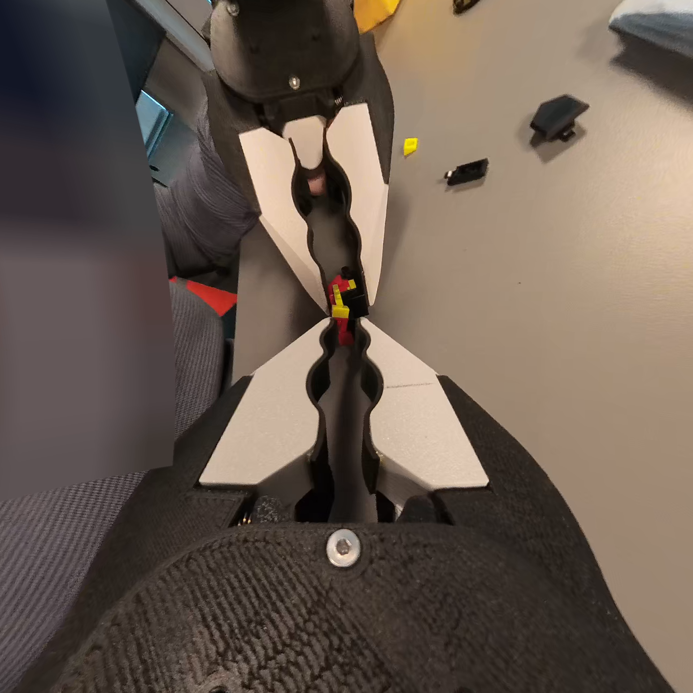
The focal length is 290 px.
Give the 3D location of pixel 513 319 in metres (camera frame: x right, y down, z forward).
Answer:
(0.068, -0.011, 0.118)

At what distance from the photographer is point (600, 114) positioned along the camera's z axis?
0.119 m

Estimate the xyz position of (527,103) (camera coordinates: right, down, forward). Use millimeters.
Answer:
(90, -120, 144)

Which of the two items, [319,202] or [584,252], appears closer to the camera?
[584,252]

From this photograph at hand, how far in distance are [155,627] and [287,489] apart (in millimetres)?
31

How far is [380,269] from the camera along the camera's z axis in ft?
0.539

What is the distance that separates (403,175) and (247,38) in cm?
10.6

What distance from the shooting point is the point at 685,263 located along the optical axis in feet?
0.292

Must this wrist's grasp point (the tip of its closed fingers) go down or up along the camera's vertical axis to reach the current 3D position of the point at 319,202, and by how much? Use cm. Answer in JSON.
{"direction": "up", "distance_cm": 11.5}

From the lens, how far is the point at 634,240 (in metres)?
0.099

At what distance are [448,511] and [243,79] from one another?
19.7 centimetres

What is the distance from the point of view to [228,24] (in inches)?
5.47

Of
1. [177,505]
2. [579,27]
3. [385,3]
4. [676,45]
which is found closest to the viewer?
[177,505]

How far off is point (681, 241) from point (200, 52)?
2.825m

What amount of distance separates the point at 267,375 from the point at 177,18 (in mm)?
2923

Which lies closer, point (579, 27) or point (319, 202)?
point (579, 27)

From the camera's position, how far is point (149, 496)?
0.062 meters

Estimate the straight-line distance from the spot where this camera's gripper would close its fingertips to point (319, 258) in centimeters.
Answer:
9.8

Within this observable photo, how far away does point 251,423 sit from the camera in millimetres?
79

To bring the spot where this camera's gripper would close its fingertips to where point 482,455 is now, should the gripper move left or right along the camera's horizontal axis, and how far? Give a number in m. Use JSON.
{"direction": "right", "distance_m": 0.033}

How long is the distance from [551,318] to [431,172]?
11.8 centimetres

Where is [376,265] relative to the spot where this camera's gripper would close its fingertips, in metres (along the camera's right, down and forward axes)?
(0.017, -0.031, 0.009)

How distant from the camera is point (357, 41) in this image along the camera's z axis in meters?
0.141

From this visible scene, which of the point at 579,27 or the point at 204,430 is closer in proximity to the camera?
the point at 204,430

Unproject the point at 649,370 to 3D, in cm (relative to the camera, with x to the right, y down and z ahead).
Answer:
(9.1, 0.7, 8.7)

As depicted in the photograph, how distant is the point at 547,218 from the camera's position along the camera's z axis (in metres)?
0.121

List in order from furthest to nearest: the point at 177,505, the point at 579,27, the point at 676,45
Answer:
the point at 579,27 > the point at 676,45 > the point at 177,505
